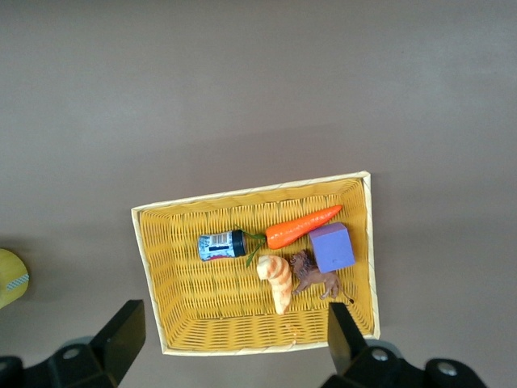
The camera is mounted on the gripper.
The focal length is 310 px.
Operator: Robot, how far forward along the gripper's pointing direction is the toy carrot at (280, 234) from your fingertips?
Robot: 36.3 centimeters
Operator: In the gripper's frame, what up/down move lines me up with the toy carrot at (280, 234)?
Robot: down: 4.9 centimeters
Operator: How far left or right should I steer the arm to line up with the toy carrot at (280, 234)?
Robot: right: 4.8 centimeters
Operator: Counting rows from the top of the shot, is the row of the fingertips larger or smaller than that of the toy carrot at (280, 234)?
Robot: larger
